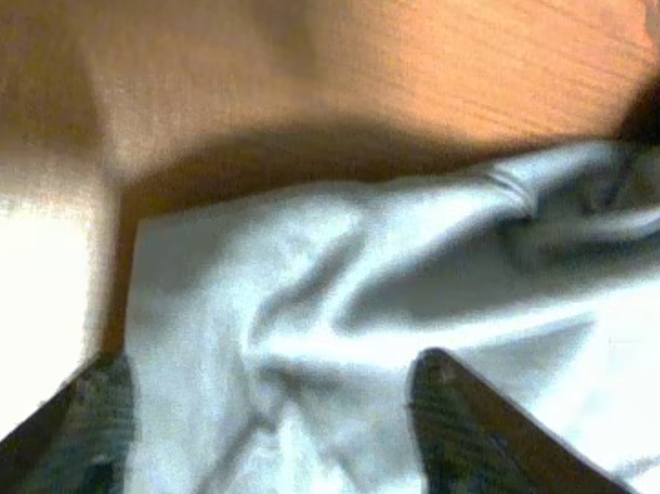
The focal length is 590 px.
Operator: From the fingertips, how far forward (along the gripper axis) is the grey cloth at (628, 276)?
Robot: Approximately 8.4 centimetres
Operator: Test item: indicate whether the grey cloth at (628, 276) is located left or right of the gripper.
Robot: Right
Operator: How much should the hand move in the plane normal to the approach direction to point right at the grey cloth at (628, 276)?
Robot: Right: 11.4 centimetres, down: 4.1 centimetres
